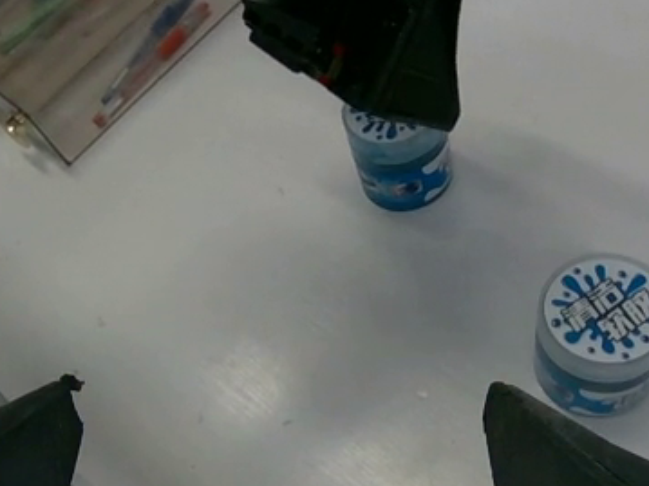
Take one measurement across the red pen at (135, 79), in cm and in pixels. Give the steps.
Physical span ≈ 14.9 cm
Endpoints: (94, 122), (208, 5)
Span in the image = √((208 - 94)² + (122 - 5)²) = 163 px
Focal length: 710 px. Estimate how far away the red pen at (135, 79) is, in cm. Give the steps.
Depth = focal length × physical span / span in the image = 710 × 14.9 / 163 = 64.9 cm
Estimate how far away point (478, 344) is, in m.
0.427
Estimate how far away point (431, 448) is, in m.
0.405
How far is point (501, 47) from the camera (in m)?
0.529
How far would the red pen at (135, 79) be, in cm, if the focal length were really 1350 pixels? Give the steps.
Depth = focal length × physical span / span in the image = 1350 × 14.9 / 163 = 123.4 cm
